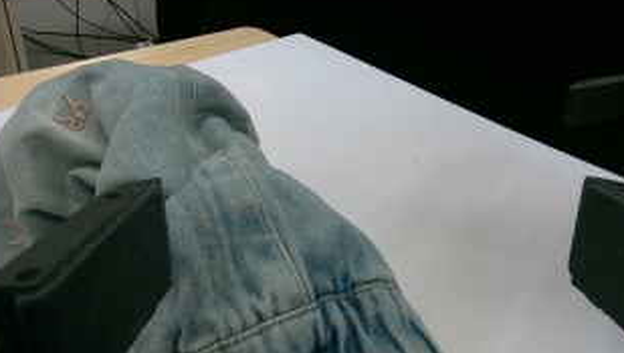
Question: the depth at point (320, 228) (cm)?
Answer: 17.6 centimetres

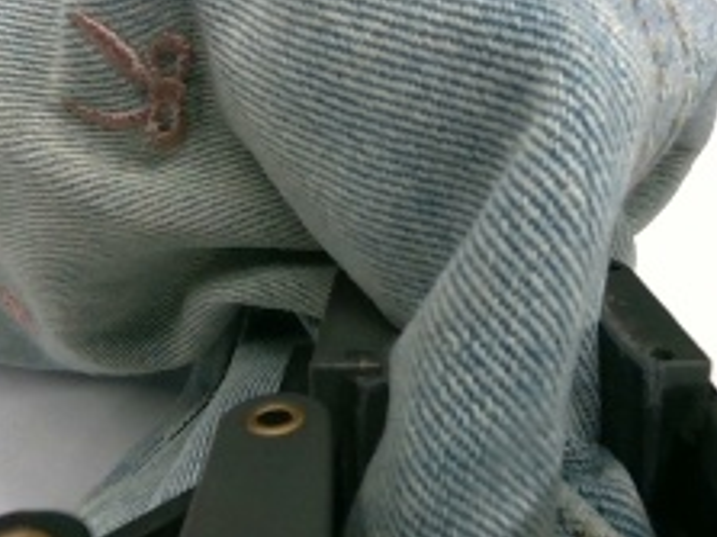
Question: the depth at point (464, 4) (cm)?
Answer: 6.7 centimetres

